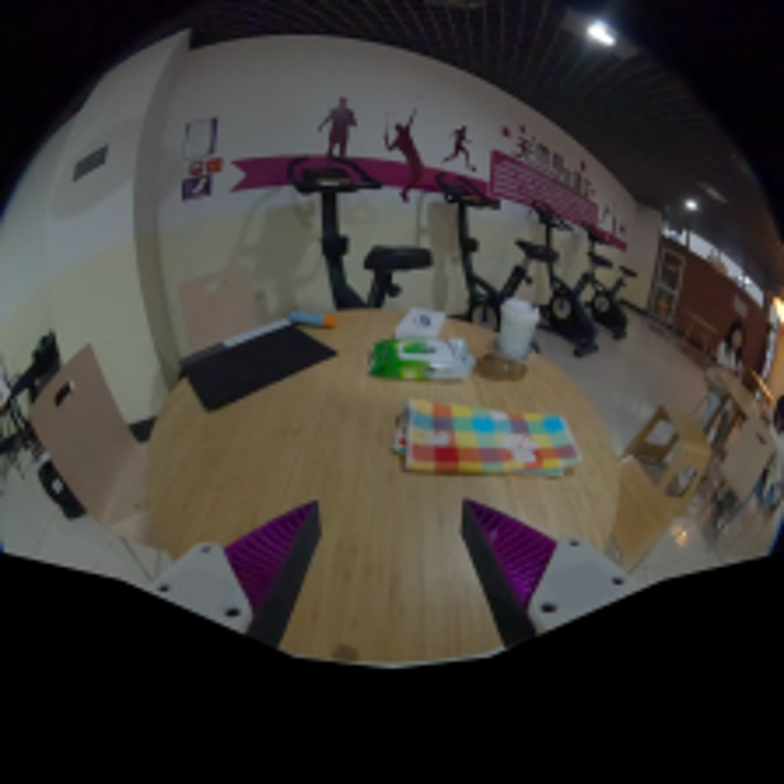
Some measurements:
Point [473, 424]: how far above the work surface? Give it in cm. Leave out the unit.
1.8
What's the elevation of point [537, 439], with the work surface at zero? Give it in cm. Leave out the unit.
1.8
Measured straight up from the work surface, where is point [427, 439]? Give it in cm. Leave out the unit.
1.5
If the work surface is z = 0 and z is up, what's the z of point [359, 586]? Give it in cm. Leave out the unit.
0.0
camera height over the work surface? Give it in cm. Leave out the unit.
33.0
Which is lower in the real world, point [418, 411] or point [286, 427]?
point [286, 427]
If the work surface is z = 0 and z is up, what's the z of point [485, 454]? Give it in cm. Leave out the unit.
1.5
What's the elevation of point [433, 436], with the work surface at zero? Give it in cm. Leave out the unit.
1.6
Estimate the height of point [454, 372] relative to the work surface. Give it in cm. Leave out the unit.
1.9
